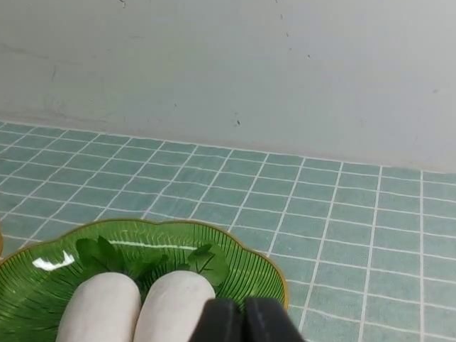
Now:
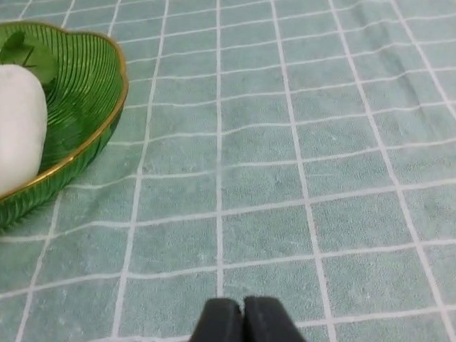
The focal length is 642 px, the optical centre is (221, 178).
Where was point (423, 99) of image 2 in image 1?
out of view
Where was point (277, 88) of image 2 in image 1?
out of view
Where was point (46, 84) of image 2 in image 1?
[215, 286]
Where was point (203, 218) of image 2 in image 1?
out of view
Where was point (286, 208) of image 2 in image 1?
out of view
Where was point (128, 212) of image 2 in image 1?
out of view
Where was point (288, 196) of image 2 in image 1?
out of view
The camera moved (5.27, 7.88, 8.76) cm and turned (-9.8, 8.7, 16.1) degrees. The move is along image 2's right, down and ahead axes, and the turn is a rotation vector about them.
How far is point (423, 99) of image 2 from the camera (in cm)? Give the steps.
In image 1: out of view, so can't triangulate
Depth by eye ≈ 40.5 cm
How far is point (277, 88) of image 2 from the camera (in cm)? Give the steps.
In image 1: out of view, so can't triangulate
Depth by eye ≈ 44.5 cm
